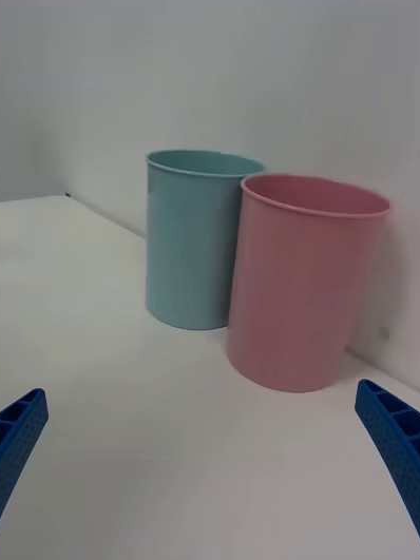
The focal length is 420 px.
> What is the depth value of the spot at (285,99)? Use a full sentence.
In camera coordinates, the spot at (285,99) has a depth of 55.6 cm.
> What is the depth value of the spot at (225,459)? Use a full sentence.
In camera coordinates, the spot at (225,459) has a depth of 39.6 cm.
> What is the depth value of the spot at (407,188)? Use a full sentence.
In camera coordinates, the spot at (407,188) has a depth of 47.3 cm.
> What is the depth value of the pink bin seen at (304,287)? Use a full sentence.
In camera coordinates, the pink bin seen at (304,287) has a depth of 42.7 cm.
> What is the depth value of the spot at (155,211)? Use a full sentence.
In camera coordinates, the spot at (155,211) has a depth of 54.0 cm.
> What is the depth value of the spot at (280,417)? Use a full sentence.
In camera coordinates, the spot at (280,417) has a depth of 45.4 cm.
